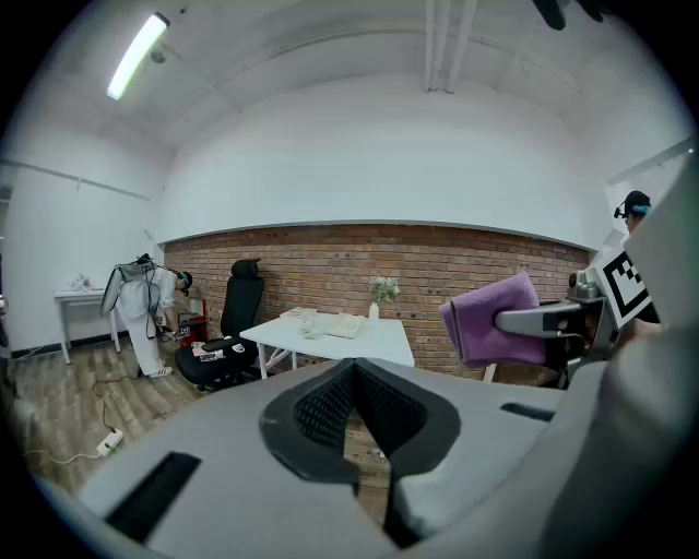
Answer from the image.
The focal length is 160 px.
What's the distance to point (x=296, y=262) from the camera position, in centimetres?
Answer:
130.4 centimetres
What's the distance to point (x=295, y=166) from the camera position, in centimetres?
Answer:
114.4 centimetres
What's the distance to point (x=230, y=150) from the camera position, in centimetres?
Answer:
130.4 centimetres
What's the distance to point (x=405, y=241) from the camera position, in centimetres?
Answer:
114.2 centimetres
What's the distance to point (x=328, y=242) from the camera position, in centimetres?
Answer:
125.2 centimetres
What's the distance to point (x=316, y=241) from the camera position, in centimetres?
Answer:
127.0 centimetres
